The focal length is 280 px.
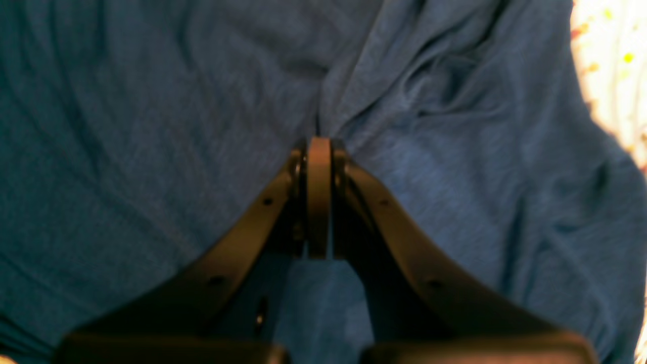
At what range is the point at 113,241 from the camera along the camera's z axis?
0.197 meters

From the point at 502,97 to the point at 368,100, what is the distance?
8.9 cm

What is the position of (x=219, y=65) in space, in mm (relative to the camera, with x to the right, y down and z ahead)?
(-70, -78, 186)

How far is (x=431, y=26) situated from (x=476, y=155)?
91 mm

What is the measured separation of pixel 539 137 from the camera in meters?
0.184

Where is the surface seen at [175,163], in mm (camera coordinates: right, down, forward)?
(-103, -13, 192)

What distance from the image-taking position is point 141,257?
0.197 metres

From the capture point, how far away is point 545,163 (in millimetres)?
185

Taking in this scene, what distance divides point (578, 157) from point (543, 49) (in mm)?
76

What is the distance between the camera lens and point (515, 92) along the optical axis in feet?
0.601

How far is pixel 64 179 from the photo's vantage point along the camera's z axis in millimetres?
195

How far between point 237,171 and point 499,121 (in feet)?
0.591

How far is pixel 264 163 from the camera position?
19.0cm

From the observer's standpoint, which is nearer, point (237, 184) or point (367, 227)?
point (367, 227)

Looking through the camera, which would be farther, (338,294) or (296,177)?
(338,294)

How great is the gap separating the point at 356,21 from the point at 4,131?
26.0cm

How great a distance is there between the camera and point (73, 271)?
20.0 centimetres

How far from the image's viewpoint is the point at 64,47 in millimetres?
189

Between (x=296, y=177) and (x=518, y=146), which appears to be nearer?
(x=296, y=177)

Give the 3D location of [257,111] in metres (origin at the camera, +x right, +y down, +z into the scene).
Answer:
(-0.045, -0.048, 0.188)

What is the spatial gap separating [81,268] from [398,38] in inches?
10.85
